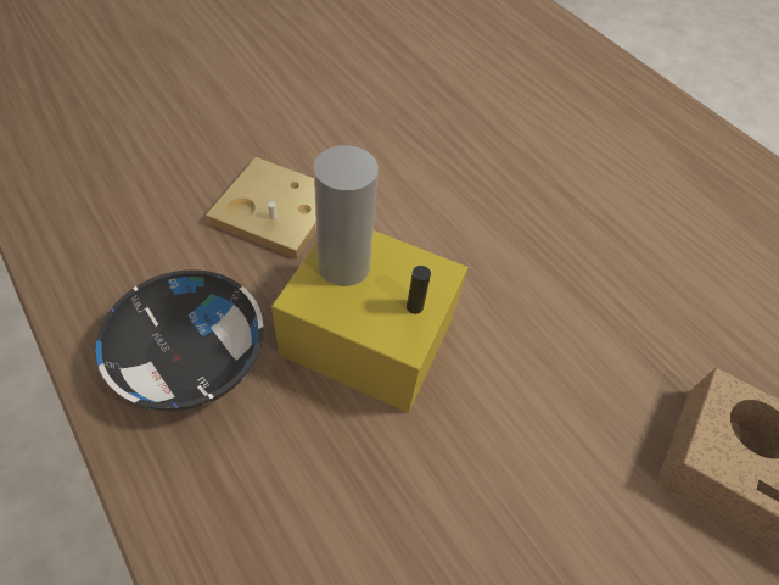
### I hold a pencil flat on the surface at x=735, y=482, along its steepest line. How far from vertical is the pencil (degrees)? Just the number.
89

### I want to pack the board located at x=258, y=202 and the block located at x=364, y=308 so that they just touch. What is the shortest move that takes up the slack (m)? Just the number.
0.024

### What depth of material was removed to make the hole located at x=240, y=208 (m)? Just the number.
0.004

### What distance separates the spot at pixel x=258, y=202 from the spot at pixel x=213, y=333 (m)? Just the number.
0.096

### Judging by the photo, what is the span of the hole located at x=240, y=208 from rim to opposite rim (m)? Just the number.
0.018

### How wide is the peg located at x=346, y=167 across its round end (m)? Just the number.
0.027

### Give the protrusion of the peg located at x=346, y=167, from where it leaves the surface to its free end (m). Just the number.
0.067

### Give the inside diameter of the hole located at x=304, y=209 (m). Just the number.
0.008

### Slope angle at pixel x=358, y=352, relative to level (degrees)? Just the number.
90

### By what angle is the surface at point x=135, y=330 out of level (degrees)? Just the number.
39

